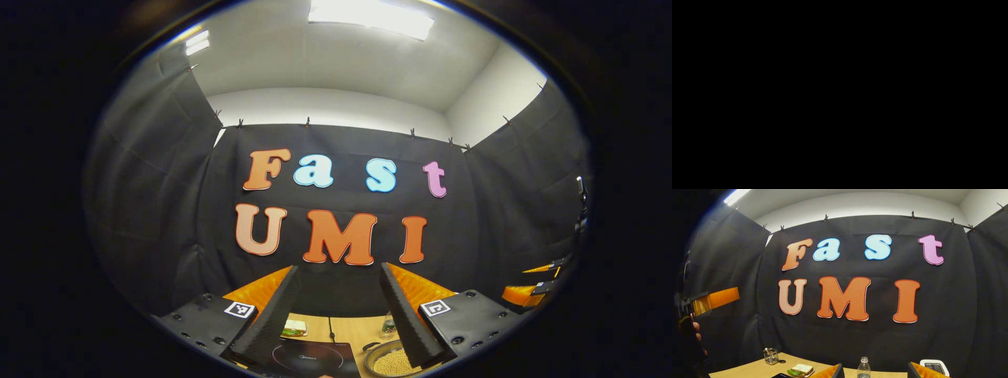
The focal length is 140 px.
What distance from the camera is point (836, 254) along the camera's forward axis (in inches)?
36.99

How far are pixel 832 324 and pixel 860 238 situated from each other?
2.274 ft

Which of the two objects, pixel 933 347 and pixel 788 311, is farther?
pixel 788 311

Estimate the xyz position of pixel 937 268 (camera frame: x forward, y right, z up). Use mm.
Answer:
(716, 617, 141)

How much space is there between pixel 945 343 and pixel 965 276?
54.7 cm

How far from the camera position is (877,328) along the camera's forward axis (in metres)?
0.749

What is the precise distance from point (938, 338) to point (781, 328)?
1.135 m

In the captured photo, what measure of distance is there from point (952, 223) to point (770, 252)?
1.618m

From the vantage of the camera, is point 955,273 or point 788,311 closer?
point 955,273

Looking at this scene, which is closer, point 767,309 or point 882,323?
point 882,323

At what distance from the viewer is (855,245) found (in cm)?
91.8

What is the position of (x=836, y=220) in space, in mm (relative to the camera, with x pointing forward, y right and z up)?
(1032, -60, 603)

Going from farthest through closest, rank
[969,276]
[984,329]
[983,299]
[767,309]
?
[767,309] > [969,276] > [983,299] > [984,329]

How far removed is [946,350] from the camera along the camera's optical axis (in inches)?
21.99

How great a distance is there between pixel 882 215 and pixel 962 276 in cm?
80.3

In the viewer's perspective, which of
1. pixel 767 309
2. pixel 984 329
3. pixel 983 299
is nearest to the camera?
pixel 984 329

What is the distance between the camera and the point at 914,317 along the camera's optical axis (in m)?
0.691

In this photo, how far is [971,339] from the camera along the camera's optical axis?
50.8 centimetres

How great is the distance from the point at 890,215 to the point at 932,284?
0.715m

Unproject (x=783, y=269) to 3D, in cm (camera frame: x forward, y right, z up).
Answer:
(102.1, -45.6, 14.2)

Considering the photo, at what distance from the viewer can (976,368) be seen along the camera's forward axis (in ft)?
1.179

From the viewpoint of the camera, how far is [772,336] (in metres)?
0.953

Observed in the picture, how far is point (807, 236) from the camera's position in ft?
3.469
